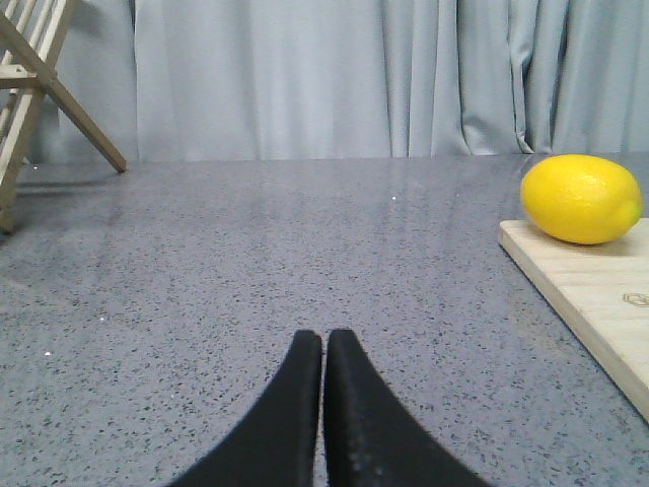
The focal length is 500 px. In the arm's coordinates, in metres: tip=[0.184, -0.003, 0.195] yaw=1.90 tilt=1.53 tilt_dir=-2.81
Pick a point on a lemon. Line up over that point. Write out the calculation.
Lemon: at (582, 198)
Where the gripper would land: below the picture
Error right in the picture ≈ 0.177 m
Error up in the picture ≈ 0.226 m
Picture right, in the arm's axes = (cos(yaw), sin(yaw)) = (cos(1.90), sin(1.90)) = (-0.323, 0.946)
Picture up, in the arm's axes = (-sin(yaw), cos(yaw)) = (-0.946, -0.323)
Move = error right × picture right + error up × picture up = 0.177 × (-0.323, 0.946) + 0.226 × (-0.946, -0.323) = (-0.271, 0.094) m
New position = tip + move = (0.184, -0.003) + (-0.271, 0.094) = (-0.087, 0.091) m
Length of the move = √((-0.271)² + 0.094²) = 0.287 m
Lined up to begin with (within 0.02 m)? 0.287 ≥ 0.02, so no
